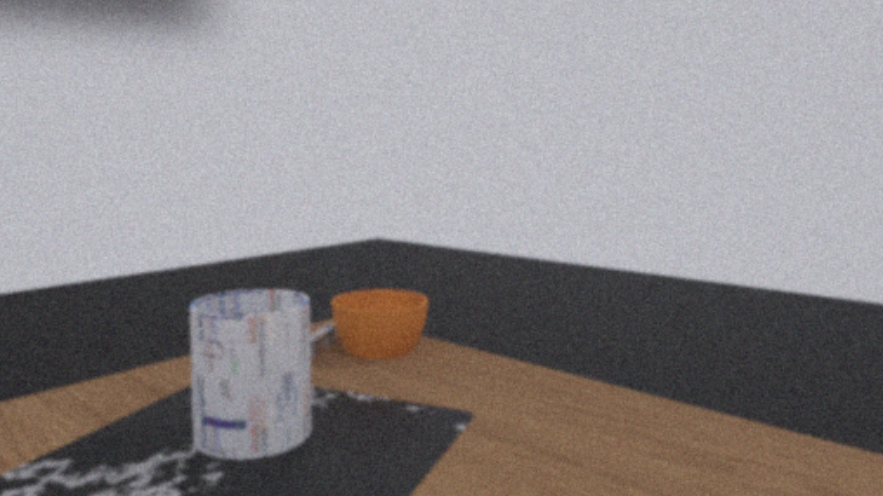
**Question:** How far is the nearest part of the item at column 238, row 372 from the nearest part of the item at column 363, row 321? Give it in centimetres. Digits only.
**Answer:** 11.9

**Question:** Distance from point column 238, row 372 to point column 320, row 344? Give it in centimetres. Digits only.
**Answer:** 26.8

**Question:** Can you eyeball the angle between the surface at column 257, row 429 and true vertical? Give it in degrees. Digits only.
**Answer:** 0

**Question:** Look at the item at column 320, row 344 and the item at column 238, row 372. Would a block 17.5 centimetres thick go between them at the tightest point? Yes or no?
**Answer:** no

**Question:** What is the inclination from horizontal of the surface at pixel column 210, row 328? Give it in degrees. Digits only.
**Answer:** 90

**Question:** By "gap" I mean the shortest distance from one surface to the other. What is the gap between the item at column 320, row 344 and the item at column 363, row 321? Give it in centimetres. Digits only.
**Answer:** 1.1

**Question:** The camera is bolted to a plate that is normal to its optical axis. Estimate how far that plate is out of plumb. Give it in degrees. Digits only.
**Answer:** 9

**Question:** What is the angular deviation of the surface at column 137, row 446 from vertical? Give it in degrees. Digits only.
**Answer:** 90

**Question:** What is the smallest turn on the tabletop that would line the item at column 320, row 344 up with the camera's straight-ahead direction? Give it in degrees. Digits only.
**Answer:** 13

